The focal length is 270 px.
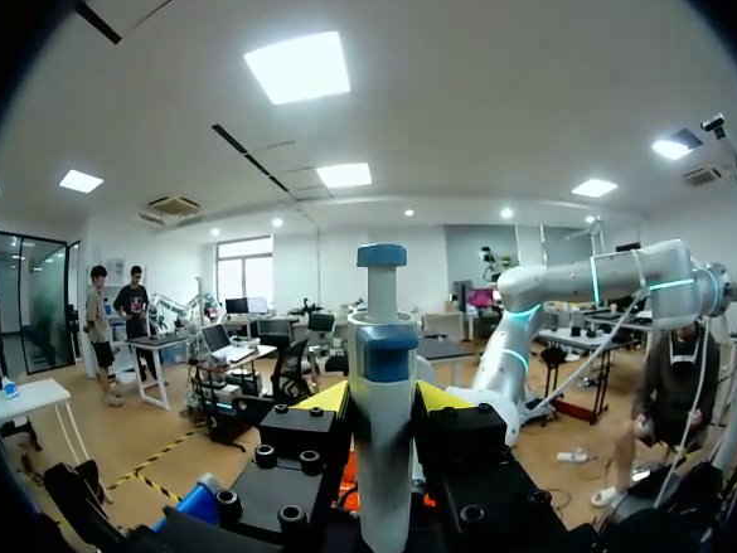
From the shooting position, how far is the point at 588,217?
13.783 feet

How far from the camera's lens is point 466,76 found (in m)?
1.386

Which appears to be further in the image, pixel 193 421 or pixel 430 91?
pixel 193 421

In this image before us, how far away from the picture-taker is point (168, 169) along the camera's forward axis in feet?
7.026

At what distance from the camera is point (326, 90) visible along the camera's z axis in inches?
59.07

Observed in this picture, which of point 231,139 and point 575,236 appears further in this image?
point 575,236

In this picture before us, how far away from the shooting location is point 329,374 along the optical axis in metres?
3.651

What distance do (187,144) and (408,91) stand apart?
1.988m

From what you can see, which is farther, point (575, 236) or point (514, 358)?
point (575, 236)

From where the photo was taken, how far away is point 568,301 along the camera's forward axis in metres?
0.475

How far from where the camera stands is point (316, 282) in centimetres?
527.4

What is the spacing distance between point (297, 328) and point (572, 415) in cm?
414.4

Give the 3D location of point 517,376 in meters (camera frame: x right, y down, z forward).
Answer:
(0.270, 0.181, 0.409)

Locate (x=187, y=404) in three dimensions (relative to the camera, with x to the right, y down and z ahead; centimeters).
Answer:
(-197.9, 136.0, 214.9)

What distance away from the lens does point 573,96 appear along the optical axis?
4.131 ft

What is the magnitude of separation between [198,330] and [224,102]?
7.128 feet

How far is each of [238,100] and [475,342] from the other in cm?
495.5
